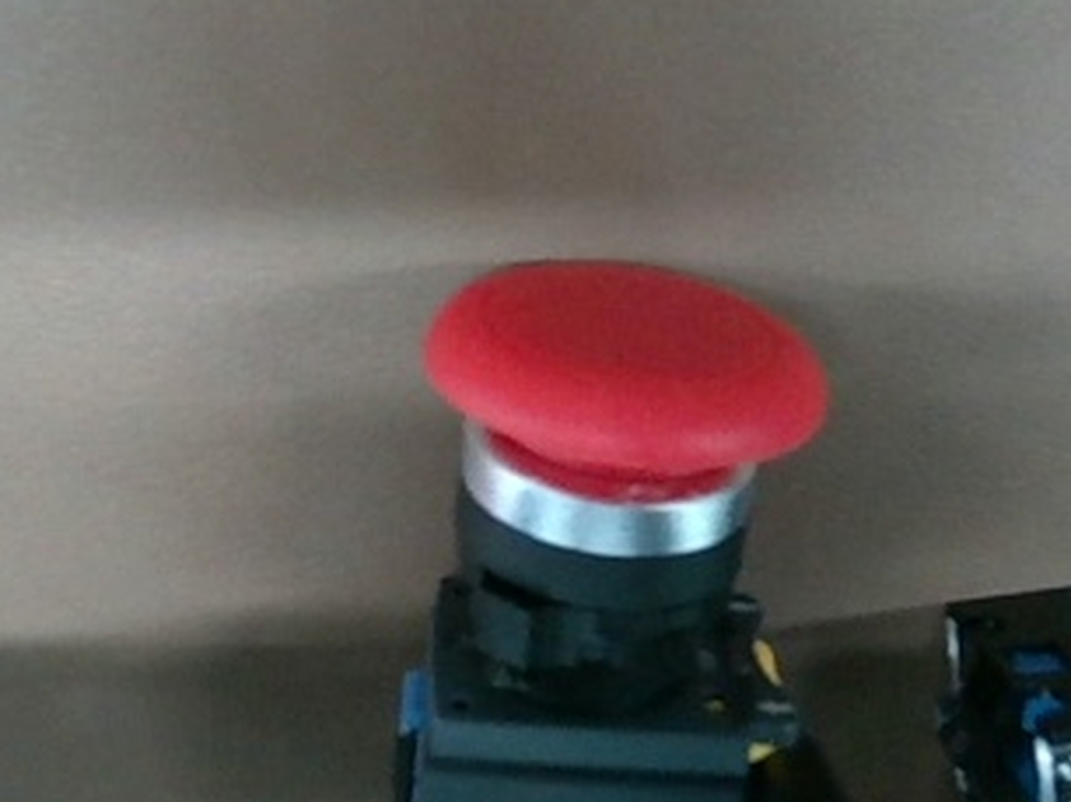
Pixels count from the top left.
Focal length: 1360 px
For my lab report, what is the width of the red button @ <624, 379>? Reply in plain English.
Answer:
Probably around 0.037 m.
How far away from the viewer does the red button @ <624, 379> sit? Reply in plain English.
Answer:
0.123 m, roughly.
